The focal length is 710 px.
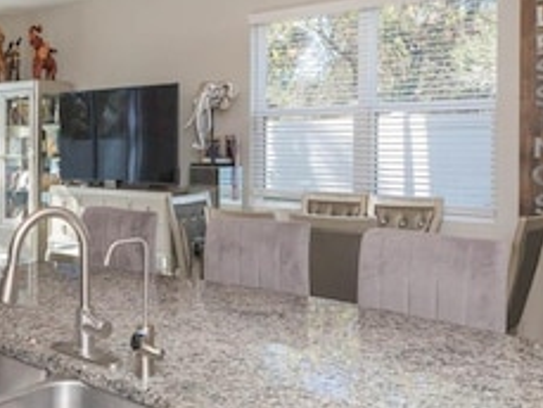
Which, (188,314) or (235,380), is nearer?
(235,380)

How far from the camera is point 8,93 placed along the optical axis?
6383 millimetres

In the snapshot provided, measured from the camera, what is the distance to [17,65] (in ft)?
22.4

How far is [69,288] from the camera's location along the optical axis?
7.71 feet

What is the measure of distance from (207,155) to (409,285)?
10.8ft

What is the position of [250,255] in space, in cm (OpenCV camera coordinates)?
(-9, 19, 272)

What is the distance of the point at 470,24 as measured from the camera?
4505 mm

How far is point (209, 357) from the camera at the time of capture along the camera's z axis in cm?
166

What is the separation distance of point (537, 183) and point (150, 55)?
3.13 metres

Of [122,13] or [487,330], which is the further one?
[122,13]

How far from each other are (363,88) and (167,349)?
11.5 ft

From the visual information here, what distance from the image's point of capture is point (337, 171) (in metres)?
5.04

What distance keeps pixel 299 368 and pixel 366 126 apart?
3.44 meters

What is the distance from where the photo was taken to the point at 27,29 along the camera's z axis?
22.5 ft

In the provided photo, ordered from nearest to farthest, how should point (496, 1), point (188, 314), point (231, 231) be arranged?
1. point (188, 314)
2. point (231, 231)
3. point (496, 1)

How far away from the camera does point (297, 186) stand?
5227 millimetres

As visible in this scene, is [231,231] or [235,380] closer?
[235,380]

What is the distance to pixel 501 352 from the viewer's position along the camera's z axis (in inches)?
72.9

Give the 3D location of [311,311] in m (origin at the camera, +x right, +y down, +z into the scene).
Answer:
(0.10, 0.31, 2.15)

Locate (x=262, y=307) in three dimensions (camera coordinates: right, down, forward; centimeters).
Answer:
(-4, 30, 217)

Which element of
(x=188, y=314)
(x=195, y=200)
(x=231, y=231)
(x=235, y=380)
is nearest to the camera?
(x=235, y=380)

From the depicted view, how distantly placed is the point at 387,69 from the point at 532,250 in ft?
5.42

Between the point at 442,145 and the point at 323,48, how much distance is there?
105cm
